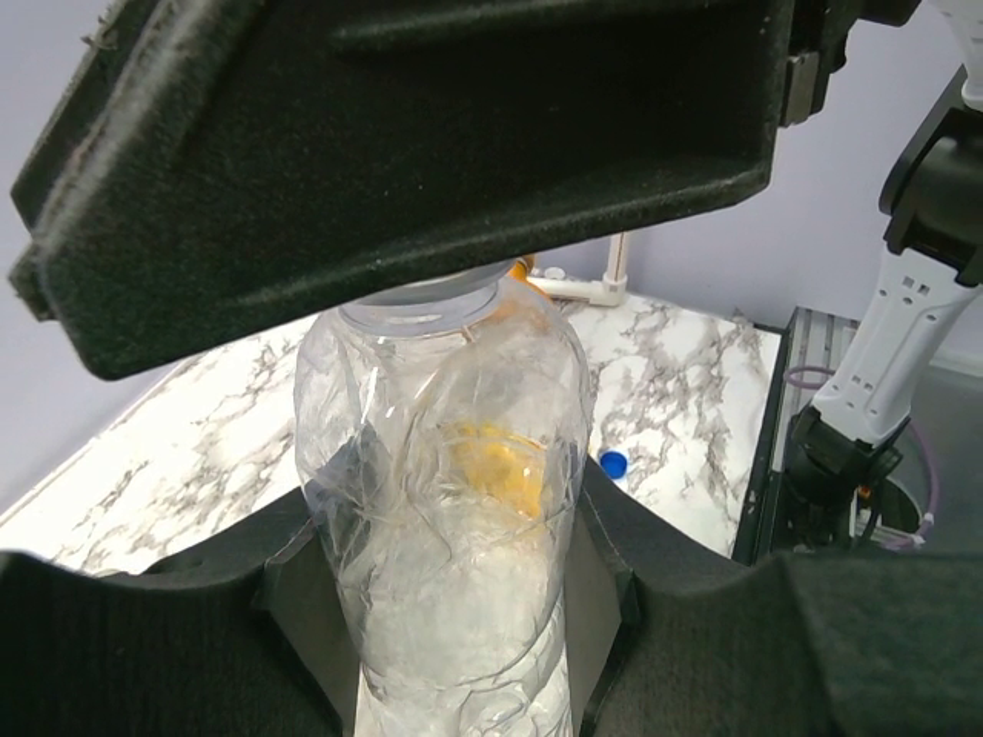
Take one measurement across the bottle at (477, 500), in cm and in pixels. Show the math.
Actual span ≈ 4.4 cm
Edges: (307, 503), (575, 499)
Span in the image = √((575 − 307)² + (503 − 499)²) = 268 px
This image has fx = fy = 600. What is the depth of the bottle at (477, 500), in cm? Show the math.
Distance = focal length × actual span ÷ span in the image = 600 × 4.4 ÷ 268 = 9.9 cm
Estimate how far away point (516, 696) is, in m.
0.114
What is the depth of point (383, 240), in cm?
6.4
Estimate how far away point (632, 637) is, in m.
0.067
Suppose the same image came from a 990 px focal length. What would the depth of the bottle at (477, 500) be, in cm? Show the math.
Distance = focal length × actual span ÷ span in the image = 990 × 4.4 ÷ 268 = 16.3 cm
